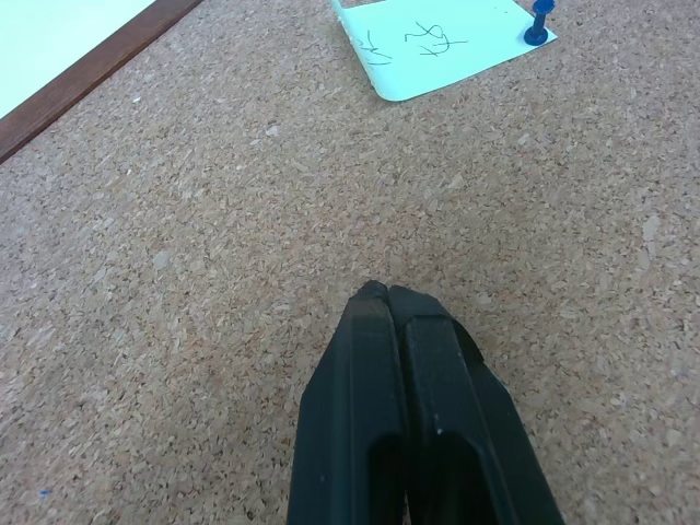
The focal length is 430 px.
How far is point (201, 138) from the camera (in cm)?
14.3
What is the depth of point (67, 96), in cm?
16.0
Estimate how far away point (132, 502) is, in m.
0.091
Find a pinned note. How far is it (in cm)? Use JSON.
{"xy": [439, 43], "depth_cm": 15.1}
